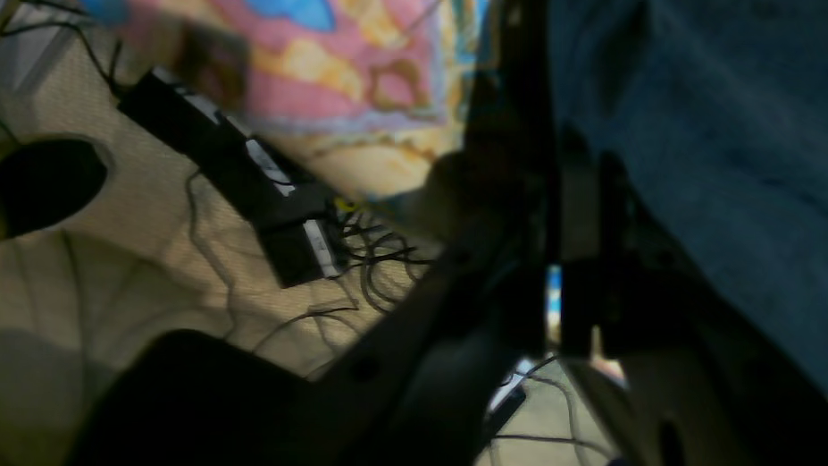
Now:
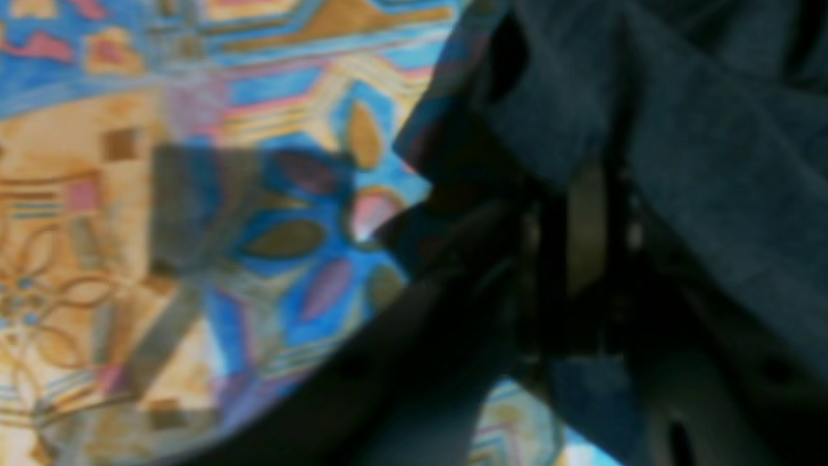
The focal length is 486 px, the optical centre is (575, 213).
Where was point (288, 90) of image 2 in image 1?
out of view
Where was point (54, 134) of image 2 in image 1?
out of view
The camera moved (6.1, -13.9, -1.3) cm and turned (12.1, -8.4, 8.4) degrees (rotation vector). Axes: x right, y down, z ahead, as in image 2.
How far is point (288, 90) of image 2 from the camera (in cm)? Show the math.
In image 1: out of view, so can't triangulate
Estimated depth ≈ 13.3 cm
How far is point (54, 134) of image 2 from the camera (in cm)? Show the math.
In image 1: out of view, so can't triangulate
Estimated depth ≈ 12.2 cm
